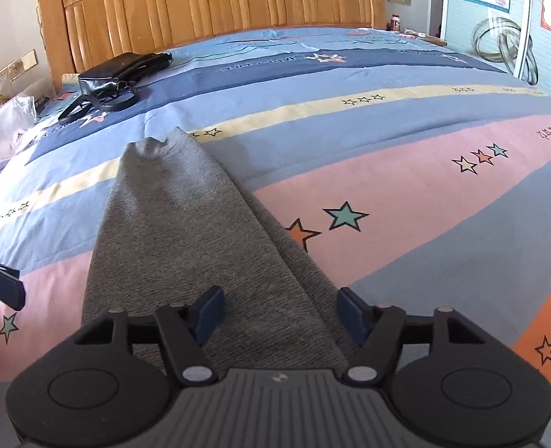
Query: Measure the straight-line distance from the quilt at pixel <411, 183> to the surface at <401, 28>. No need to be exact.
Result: 214 cm.
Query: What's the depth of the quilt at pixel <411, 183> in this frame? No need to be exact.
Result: 26 cm.
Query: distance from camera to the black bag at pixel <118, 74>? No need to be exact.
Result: 60 cm.
